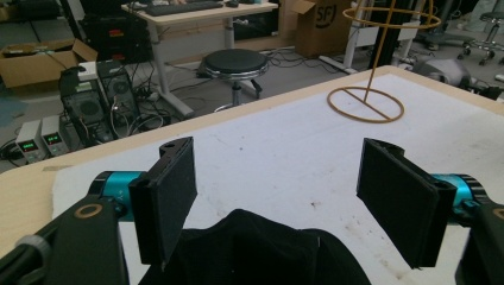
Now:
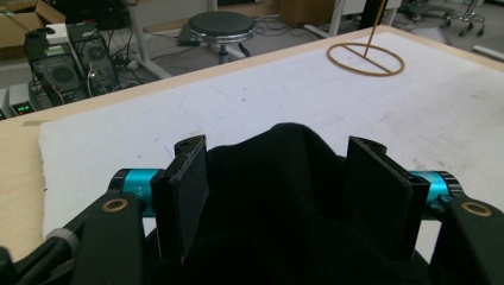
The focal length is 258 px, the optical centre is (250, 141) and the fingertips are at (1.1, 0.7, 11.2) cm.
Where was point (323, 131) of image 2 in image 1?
[314, 183]
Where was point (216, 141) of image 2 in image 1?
[210, 193]
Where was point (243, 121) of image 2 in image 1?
[237, 172]
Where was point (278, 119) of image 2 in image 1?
[272, 169]
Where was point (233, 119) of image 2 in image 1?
[229, 169]
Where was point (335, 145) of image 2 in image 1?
[325, 200]
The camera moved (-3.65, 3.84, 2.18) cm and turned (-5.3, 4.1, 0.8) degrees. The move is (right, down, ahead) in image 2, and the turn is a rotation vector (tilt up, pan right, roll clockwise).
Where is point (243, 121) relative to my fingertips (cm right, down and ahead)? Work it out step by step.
In image 1: (237, 172)
Lens distortion: small
Corrected for the turn = (237, 172) rotated by (5.3, -4.1, -0.8) degrees = (219, 148)
Shift in y = 148 - 121 = 27 px
Pixels from centre = 148 - 141 = 7 px
Depth = (focal length * move down - pixels from centre * move ahead) / shift = (258 * 3.84 - 7 * 2.18) / 27 = (990.72 - 15.26) / 27 = 975.46 / 27 = 36.1 cm
Right of the camera = (x - centre x) * depth / focal length = (243 - 250) * 36.1 / 258 = -1.0 cm
Down from the camera = (y - centre y) * depth / focal length = (121 - 141) * 36.1 / 258 = -2.8 cm
From the fingertips = (right, down, depth) - fingertips = (-1.0, -2.8, 36.1) - (1.1, 0.7, 11.2) = (-2.1, -3.5, 24.9) cm
Would closing now pinch that exact spot? no
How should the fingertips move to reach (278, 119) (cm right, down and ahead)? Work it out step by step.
In image 1: (272, 169)
Lens distortion: small
Corrected for the turn = (272, 169) rotated by (5.3, -4.1, -0.8) degrees = (254, 145)
Shift in y = 145 - 119 = 26 px
Pixels from centre = 145 - 141 = 4 px
Depth = (focal length * move down - pixels from centre * move ahead) / shift = (258 * 3.84 - 4 * 2.18) / 26 = (990.72 - 8.72) / 26 = 982 / 26 = 37.8 cm
Right of the camera = (x - centre x) * depth / focal length = (278 - 250) * 37.8 / 258 = 4.1 cm
Down from the camera = (y - centre y) * depth / focal length = (119 - 141) * 37.8 / 258 = -3.2 cm
From the fingertips = (right, down, depth) - fingertips = (4.1, -3.2, 37.8) - (1.1, 0.7, 11.2) = (3.0, -3.9, 26.6) cm
Would closing now pinch that exact spot? no
